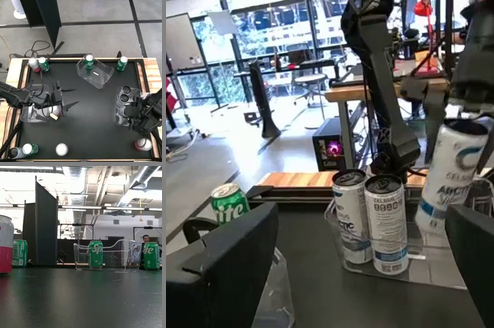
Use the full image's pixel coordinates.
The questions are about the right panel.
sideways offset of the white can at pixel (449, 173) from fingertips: Right by 12.7 cm
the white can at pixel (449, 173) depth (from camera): 36.2 cm
